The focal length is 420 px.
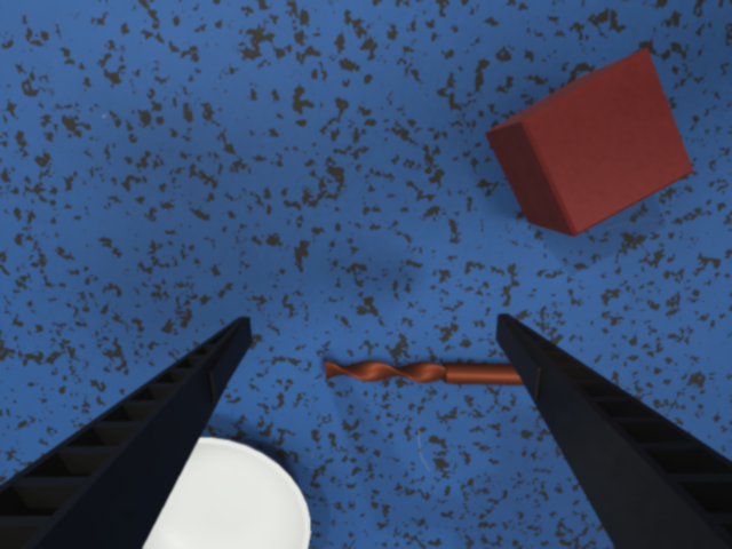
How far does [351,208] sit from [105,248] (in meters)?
0.12

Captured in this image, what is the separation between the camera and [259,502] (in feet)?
0.78

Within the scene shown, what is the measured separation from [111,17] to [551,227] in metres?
0.21

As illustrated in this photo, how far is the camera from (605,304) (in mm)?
216

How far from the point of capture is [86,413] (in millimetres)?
228

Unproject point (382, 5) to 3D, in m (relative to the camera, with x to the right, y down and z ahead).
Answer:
(0.007, -0.117, 0.182)

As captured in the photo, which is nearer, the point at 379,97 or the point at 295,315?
the point at 379,97

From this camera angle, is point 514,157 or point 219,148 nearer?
point 514,157

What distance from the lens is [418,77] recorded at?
189 millimetres

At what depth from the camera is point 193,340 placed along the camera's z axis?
0.716 ft

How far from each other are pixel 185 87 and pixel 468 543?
292 millimetres

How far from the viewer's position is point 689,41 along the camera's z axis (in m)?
0.19

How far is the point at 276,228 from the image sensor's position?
0.671 feet

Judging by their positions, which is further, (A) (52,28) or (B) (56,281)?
(B) (56,281)

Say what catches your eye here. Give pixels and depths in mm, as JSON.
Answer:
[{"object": "cube", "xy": [593, 146], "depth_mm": 150}, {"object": "bowl", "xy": [232, 502], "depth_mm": 238}]

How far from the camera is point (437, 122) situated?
0.19 m

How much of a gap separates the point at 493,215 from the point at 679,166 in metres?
0.07

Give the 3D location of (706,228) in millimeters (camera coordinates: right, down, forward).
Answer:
(168, -23, 206)
